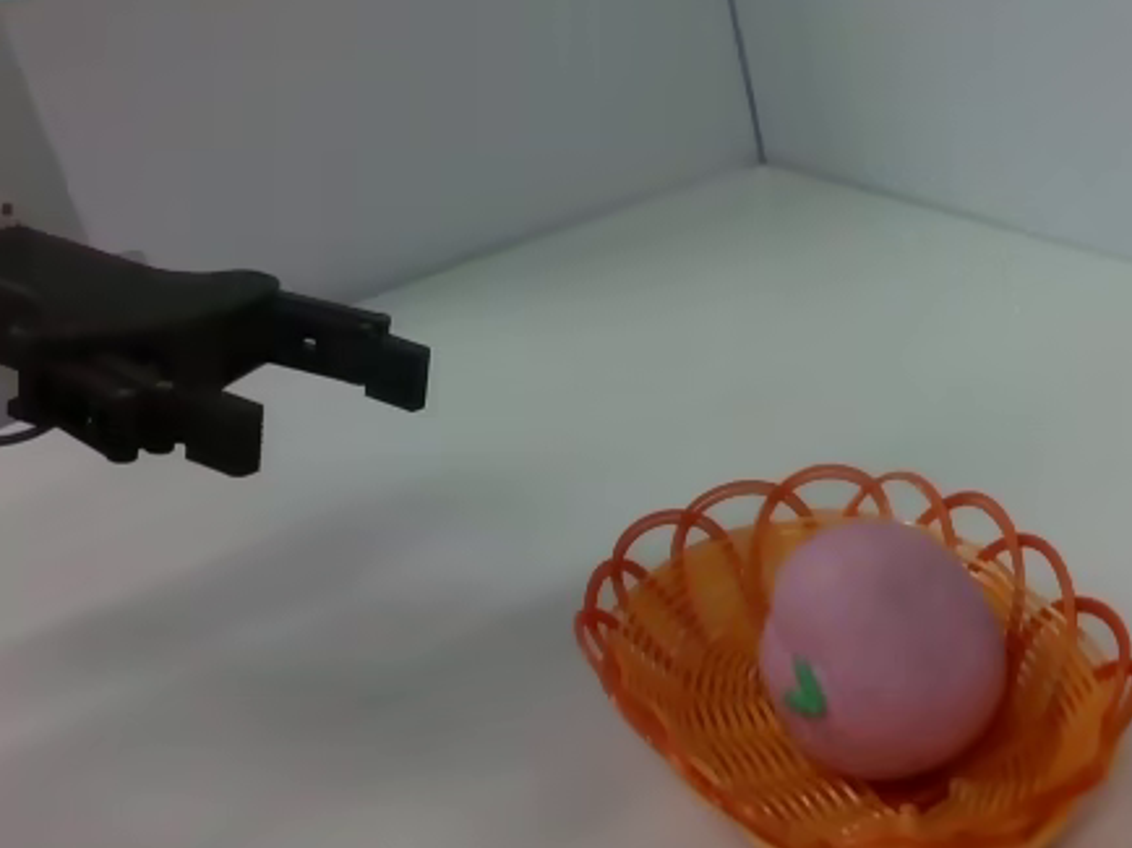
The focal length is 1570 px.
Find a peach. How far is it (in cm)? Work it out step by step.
Location: (882, 640)
Edge pixels: (790, 551), (964, 749)
Apparent size = sqrt((964 - 790)^2 + (749 - 551)^2) = 264 px
Actual size ≈ 6.6 cm
Distance from the camera = focal length * actual size / apparent size = 1570 * 6.6 / 264 = 39.2 cm
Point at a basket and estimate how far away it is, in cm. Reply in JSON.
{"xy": [658, 651], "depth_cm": 46.7}
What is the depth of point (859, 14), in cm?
83.6
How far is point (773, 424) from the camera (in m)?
0.635
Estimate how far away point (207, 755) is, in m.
0.497
